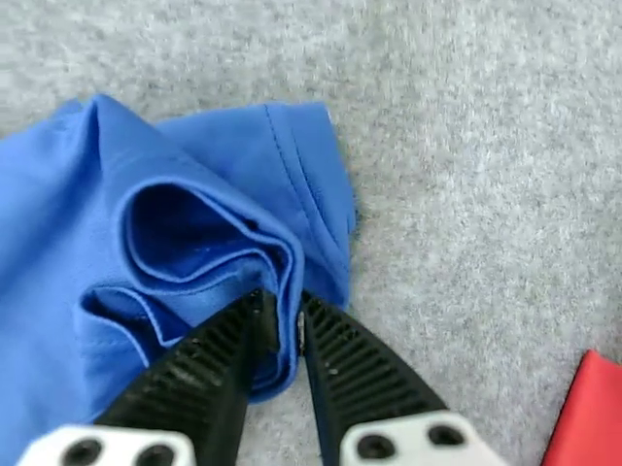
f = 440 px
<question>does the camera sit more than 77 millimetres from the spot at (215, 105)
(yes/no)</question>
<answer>Yes</answer>
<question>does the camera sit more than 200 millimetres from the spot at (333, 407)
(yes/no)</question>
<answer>No</answer>
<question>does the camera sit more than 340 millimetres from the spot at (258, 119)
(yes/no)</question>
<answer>No</answer>
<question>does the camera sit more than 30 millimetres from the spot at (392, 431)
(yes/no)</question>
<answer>Yes</answer>
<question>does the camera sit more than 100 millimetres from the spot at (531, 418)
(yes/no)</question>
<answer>Yes</answer>
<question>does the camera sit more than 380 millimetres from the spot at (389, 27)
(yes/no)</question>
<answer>No</answer>
